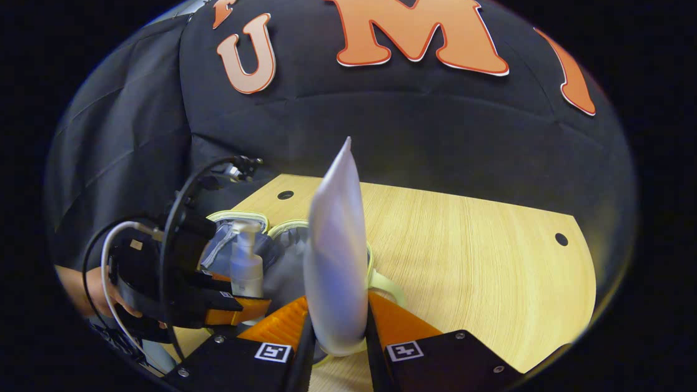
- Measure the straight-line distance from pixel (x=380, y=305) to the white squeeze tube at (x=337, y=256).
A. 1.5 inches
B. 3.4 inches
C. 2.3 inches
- C. 2.3 inches
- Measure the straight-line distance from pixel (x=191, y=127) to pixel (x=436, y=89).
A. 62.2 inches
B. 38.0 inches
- B. 38.0 inches
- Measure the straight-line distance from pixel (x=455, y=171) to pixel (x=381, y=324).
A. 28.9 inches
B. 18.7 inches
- B. 18.7 inches
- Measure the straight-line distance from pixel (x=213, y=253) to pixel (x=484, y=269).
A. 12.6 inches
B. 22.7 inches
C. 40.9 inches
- B. 22.7 inches
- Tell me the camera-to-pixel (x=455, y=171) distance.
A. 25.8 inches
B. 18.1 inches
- B. 18.1 inches
